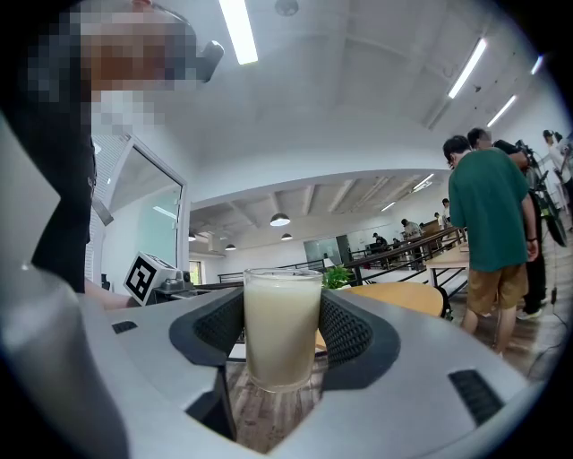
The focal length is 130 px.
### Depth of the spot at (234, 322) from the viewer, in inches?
3.0 in or so.

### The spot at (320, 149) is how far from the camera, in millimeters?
Roughly 1845 mm from the viewpoint.

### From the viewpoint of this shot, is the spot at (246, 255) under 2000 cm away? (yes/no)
Yes.

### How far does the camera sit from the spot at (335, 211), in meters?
6.452 m.

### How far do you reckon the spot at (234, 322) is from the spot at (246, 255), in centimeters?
I'd say 686.9 cm.

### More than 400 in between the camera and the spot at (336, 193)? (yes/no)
No.

